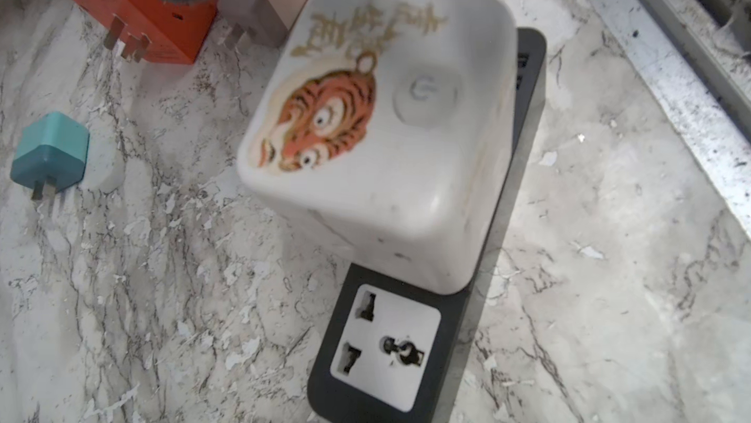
Looking at the socket at (389, 332), how wide is it in meters? A rough figure will do. Return JSON.
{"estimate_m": 0.03}
Which has the larger distance to the camera, the socket at (389, 332) or the plug at (263, 1)? Return JSON.
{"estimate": "plug"}
